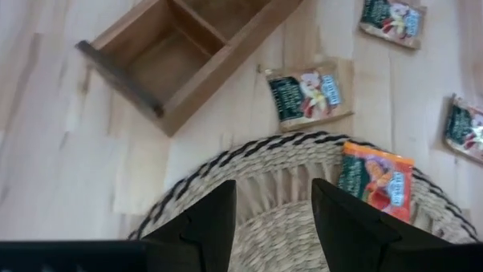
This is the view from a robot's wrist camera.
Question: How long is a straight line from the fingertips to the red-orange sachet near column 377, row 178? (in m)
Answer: Approx. 0.170 m.

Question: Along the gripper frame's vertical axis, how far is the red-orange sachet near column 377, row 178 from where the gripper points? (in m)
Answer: Down by 0.055 m.

